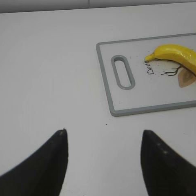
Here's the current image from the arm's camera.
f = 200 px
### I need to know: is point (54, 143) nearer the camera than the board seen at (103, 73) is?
yes

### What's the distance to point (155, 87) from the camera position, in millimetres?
It's about 428 millimetres away.

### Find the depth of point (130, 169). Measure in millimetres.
It's about 333 millimetres away.

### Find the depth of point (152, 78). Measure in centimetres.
44.4 centimetres or so.

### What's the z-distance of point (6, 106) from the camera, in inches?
Around 16.3 inches.

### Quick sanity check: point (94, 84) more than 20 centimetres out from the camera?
yes

